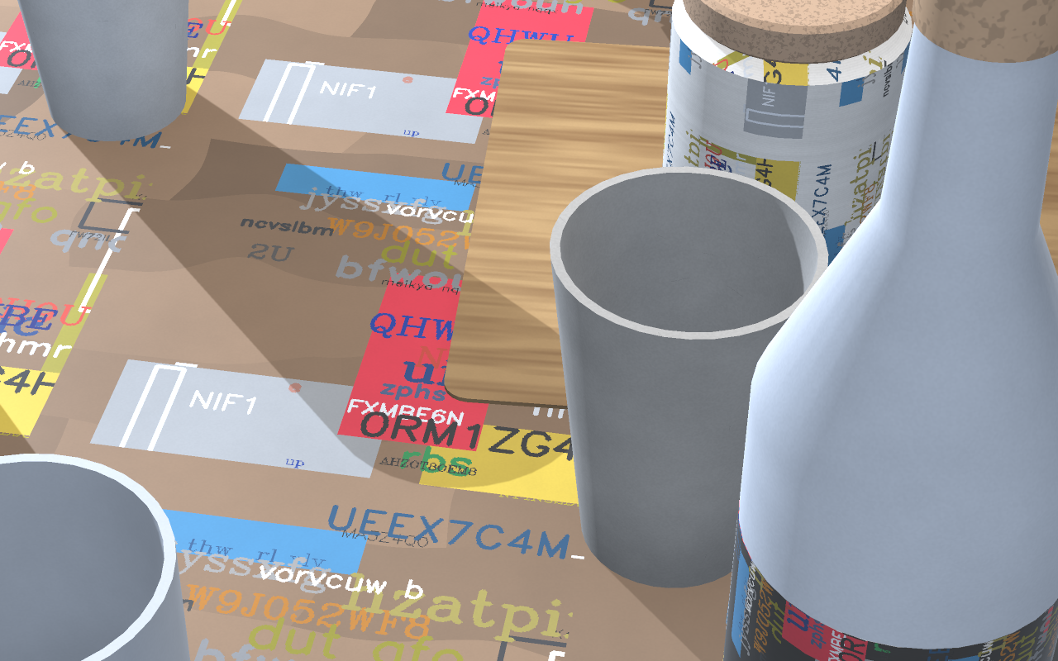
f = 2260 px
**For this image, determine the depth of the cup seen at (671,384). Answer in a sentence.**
It's about 63.3 cm away.

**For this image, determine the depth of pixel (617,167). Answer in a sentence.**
It's about 86.5 cm away.

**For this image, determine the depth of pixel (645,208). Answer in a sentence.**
It's about 68.3 cm away.

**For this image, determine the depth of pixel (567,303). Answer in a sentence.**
It's about 63.9 cm away.

